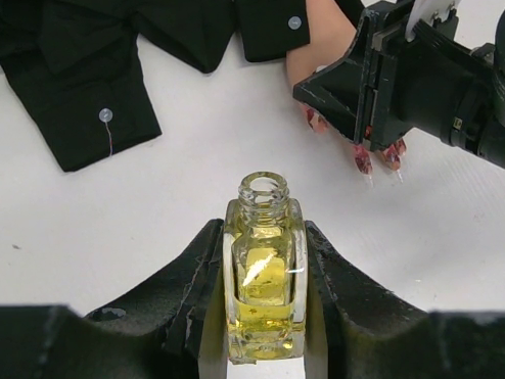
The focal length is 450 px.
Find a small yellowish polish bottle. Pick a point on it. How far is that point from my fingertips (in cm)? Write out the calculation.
Where the fingertips would meet: pixel (267, 230), depth ≈ 14.9 cm
Small yellowish polish bottle: pixel (264, 226), depth ≈ 11.7 cm
Ahead = object depth - fingertip depth = 11.7 - 14.9 = -3.2 cm
Right of the fingertips ≈ 0.0 cm
Down from the fingertips ≈ -0.5 cm
Distance = √(ahead² + right² + down²) = √((-3.2)² + 0.0² + (-0.5)²) = 3.2 cm
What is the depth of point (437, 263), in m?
0.399
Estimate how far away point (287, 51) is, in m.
0.414
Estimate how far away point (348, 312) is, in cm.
7.4
